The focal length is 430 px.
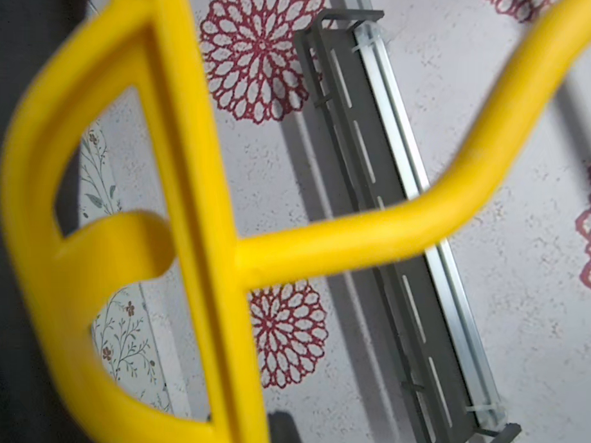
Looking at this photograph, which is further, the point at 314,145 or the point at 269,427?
the point at 314,145

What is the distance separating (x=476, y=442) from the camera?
22.34 inches

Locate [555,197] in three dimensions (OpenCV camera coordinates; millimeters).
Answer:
(303, -30, 543)

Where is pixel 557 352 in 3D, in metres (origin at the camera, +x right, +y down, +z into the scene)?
(0.309, 0.143, 0.562)

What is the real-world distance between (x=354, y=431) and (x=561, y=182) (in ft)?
1.299

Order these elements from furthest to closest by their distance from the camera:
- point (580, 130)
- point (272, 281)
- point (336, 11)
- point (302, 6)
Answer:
1. point (302, 6)
2. point (580, 130)
3. point (336, 11)
4. point (272, 281)

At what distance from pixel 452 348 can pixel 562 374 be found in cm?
13.2

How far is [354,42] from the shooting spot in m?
0.548

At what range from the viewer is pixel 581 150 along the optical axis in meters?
0.533

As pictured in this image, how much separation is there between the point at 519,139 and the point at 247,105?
57.3 centimetres

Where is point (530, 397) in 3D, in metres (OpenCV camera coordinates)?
(0.283, 0.198, 0.574)

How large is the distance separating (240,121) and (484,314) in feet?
1.323

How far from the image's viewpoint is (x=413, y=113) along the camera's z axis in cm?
56.9

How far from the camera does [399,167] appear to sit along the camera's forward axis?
1.801ft

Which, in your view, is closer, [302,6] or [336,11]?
[336,11]

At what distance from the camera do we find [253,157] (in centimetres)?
62.6

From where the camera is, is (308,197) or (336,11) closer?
(336,11)

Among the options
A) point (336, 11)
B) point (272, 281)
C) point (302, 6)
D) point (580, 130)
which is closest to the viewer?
point (272, 281)

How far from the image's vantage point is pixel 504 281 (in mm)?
566

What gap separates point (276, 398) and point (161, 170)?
625 millimetres

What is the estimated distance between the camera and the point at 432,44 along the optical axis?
1.832 feet

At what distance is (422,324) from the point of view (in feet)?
1.755

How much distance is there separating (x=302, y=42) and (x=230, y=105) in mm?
169
